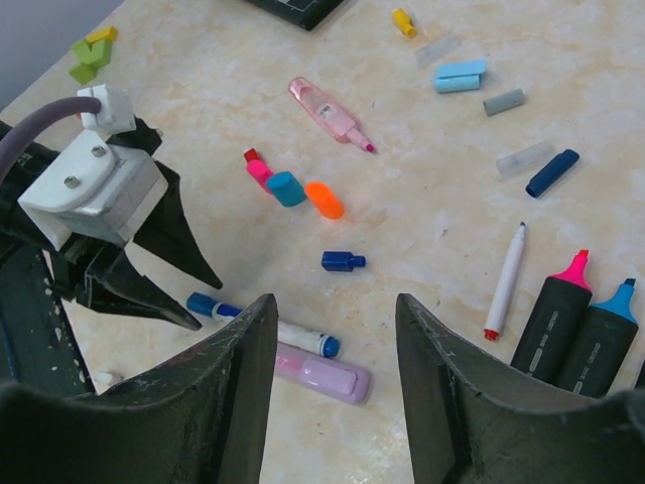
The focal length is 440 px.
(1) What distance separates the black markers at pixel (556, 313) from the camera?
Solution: approx. 0.252 m
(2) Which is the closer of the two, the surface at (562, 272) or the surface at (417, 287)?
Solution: the surface at (562, 272)
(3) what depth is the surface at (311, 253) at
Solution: approx. 0.364 m
